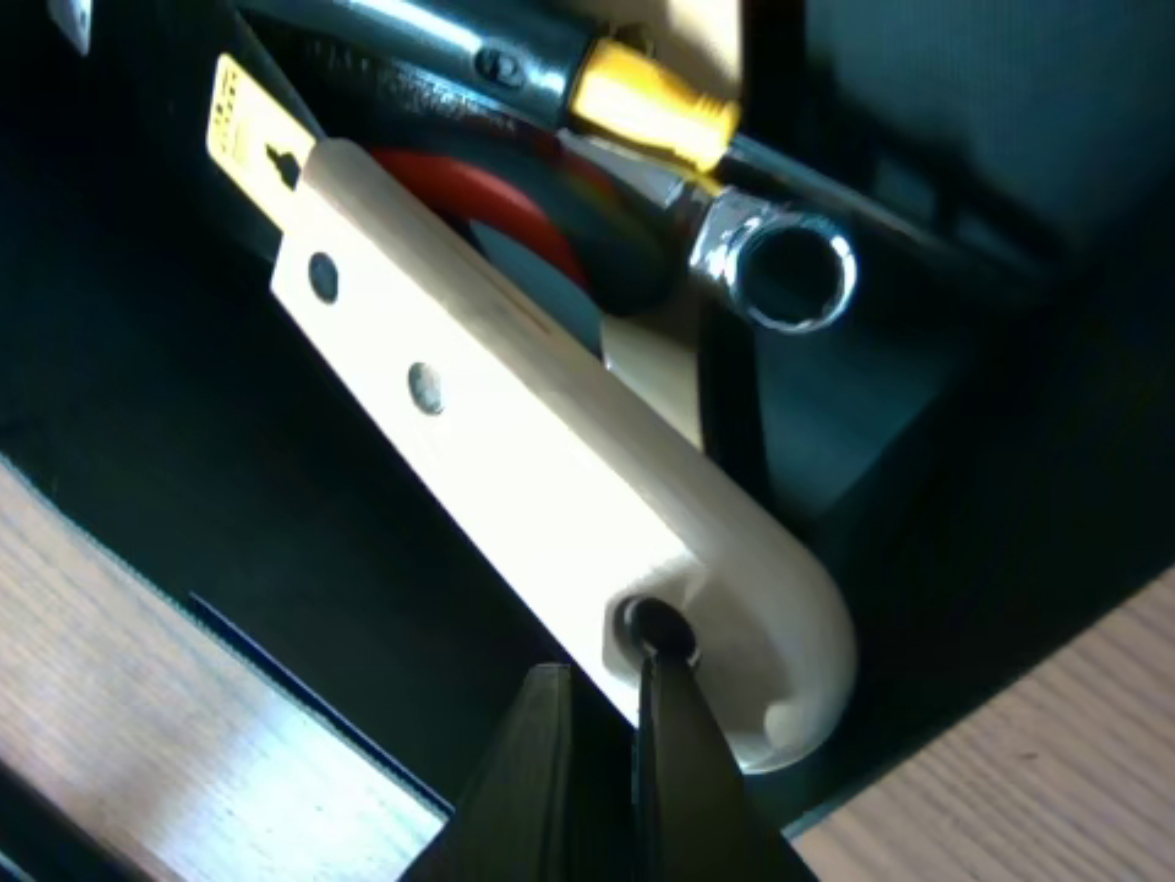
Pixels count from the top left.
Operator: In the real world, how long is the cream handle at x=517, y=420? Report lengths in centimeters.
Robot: 9.8 cm.
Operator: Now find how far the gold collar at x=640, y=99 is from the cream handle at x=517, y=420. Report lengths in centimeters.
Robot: I get 5.1 cm.
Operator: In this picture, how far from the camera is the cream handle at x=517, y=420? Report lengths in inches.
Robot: 3.8 in or so.
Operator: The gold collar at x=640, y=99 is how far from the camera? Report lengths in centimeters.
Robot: Close to 11.2 cm.
